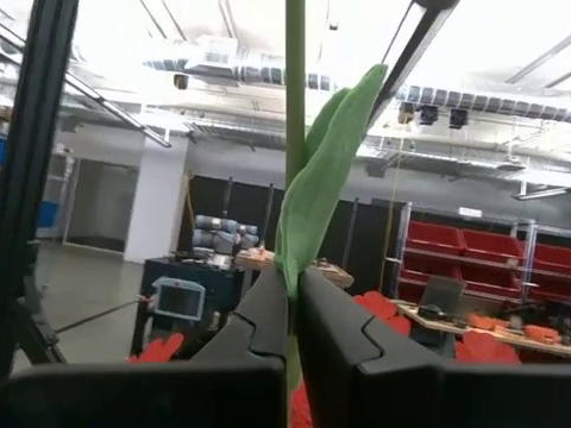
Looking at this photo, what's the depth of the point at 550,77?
148.1 in
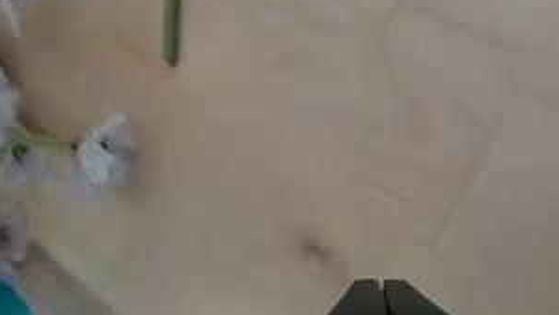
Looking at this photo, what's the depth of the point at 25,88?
10.6 in
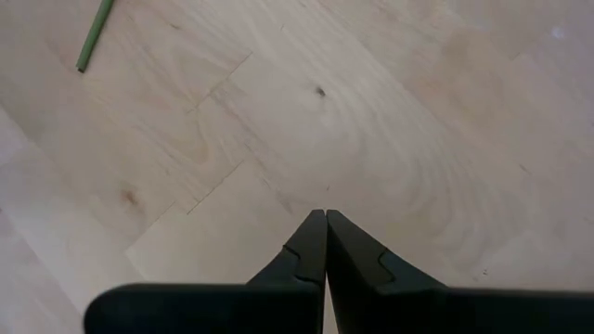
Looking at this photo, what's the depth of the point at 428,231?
6.1 in
